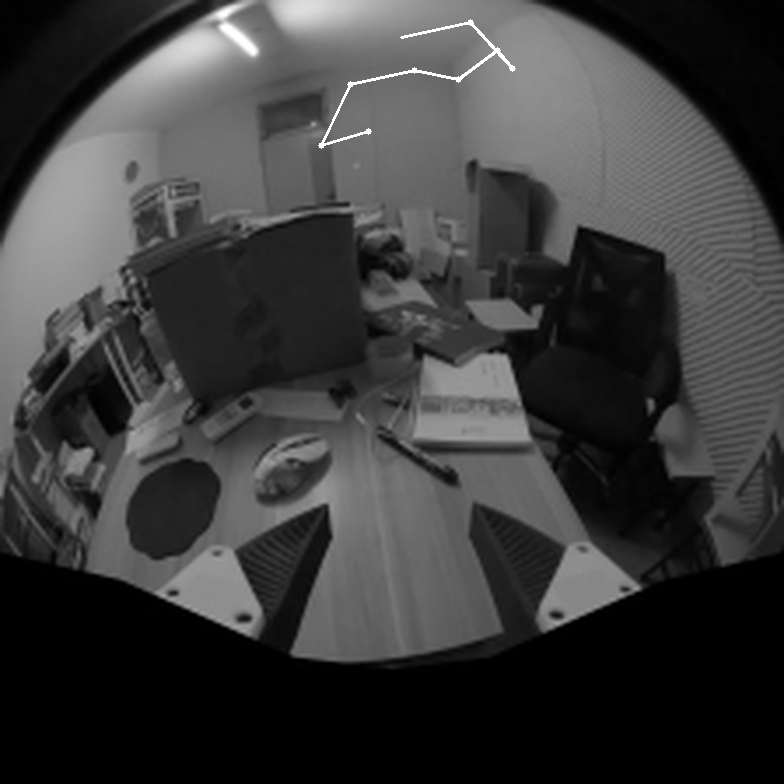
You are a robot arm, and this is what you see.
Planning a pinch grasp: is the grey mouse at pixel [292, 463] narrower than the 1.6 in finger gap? No.
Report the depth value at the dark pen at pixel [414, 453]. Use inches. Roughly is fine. ~16 in.
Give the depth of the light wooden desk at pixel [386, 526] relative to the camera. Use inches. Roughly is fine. ~14 in.
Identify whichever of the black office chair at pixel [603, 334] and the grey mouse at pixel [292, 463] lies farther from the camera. The black office chair.
